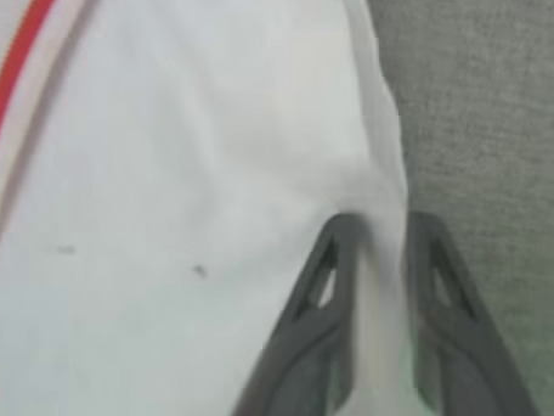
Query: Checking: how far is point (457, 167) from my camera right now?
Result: 116 millimeters
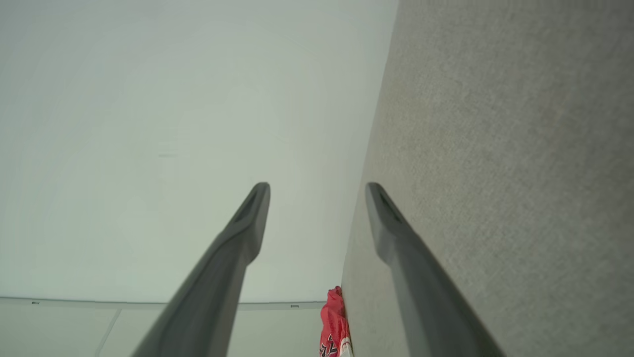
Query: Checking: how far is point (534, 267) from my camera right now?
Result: 124 millimeters
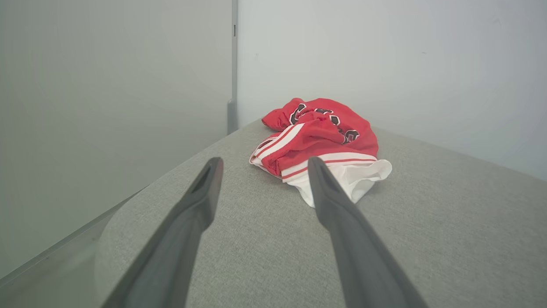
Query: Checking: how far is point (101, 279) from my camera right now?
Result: 228 millimeters
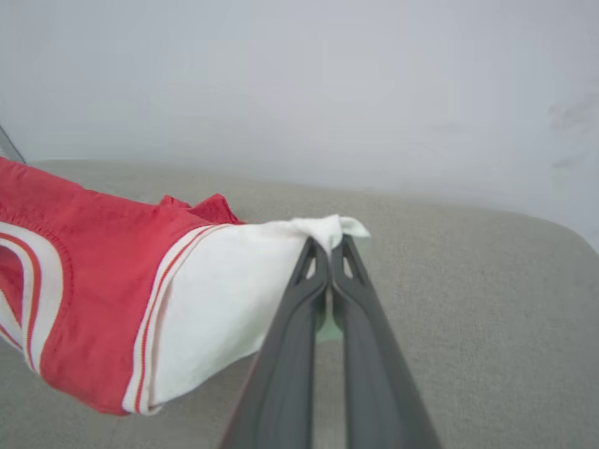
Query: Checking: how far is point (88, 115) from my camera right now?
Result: 788 millimeters
